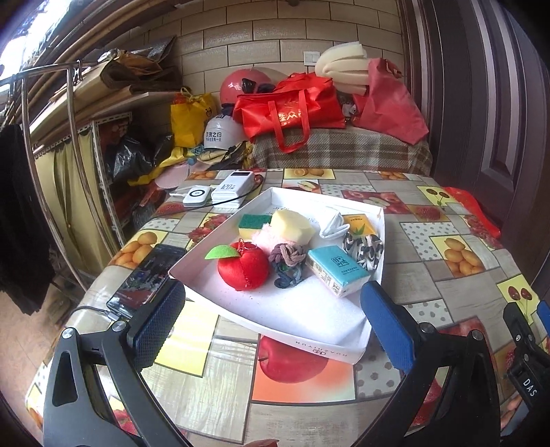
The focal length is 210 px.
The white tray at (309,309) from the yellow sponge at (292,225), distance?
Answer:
about 11.5 cm
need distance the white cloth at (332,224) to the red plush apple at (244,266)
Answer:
about 13.8 cm
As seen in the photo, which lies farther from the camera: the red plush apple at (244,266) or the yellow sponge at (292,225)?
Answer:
the yellow sponge
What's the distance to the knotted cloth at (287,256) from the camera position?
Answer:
about 25.1 cm
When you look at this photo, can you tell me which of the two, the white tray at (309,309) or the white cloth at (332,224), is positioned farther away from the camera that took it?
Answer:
the white cloth
